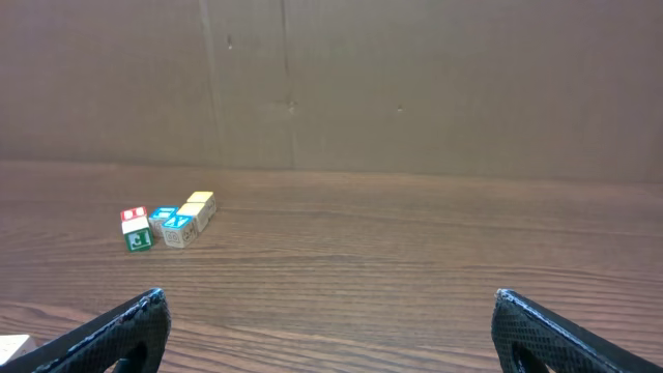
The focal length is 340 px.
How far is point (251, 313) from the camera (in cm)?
33.3
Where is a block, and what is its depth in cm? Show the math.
Pixel: (178, 228)
Opposite edges: (176, 215), (182, 247)
Apparent size = √((182 - 176)² + (247 - 215)²) = 33 px
Actual size ≈ 4.3 cm
Depth = focal length × actual size / apparent size = 340 × 4.3 / 33 = 44.3 cm
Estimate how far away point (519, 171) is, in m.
0.592
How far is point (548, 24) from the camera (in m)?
0.489
